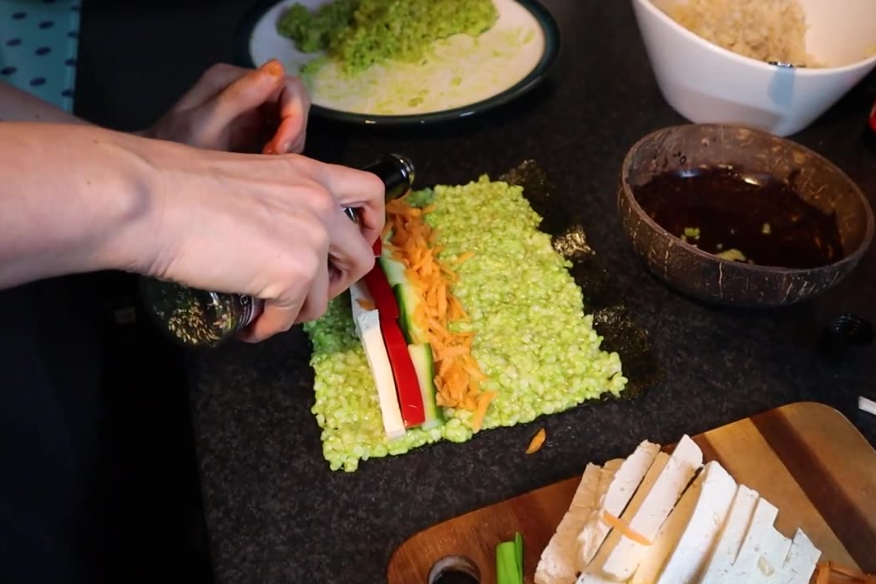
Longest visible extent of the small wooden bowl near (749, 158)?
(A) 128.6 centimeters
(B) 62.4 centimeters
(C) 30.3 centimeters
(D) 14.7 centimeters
D
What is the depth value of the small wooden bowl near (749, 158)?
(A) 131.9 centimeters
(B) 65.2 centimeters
B
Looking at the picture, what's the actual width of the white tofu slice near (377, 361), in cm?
1.1 centimeters
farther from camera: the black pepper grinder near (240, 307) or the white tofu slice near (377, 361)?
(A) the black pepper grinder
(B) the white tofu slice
B
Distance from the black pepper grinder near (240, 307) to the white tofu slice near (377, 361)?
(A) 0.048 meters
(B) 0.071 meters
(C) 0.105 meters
C
